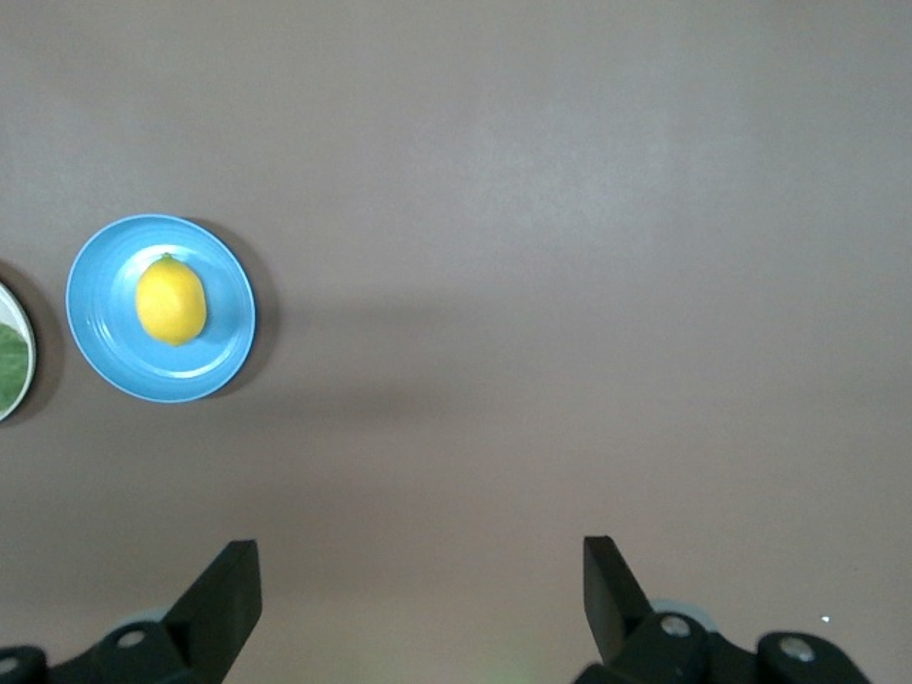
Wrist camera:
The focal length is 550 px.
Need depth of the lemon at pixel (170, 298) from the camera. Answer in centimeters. That's 53.0 cm.
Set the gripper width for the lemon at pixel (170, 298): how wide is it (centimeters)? That'd be about 7.7 cm.
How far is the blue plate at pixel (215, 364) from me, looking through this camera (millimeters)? About 594 mm from the camera.
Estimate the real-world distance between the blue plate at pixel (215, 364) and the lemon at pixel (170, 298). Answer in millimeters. Roughly 93 mm in a straight line.
